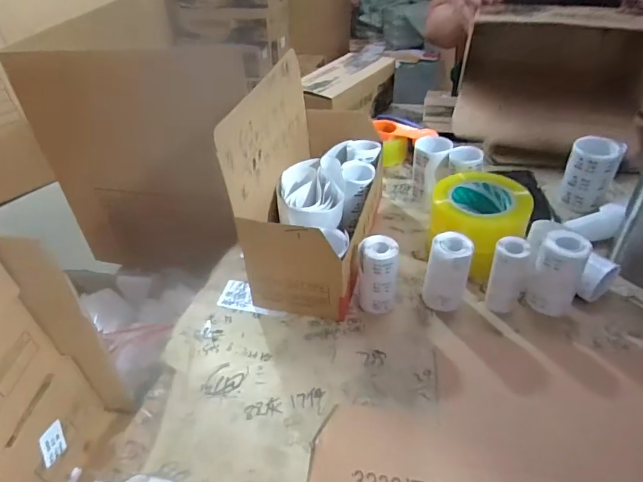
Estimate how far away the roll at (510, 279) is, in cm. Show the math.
Edge pixels: (516, 237), (499, 313)
True size ≈ 9.5 cm
Size in the image = sqrt((516 - 499)^2 + (313 - 237)^2) = 78 px
Focal length ≈ 450 px
Distance from the camera = focal length * true size / size in the image = 450 * 9.5 / 78 = 54.8 cm
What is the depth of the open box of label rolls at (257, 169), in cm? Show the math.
Edge pixels: (278, 62), (342, 320)
True size ≈ 37.3 cm
Size in the image = sqrt((342 - 278)^2 + (320 - 62)^2) = 266 px
Distance from the camera = focal length * true size / size in the image = 450 * 37.3 / 266 = 63.1 cm
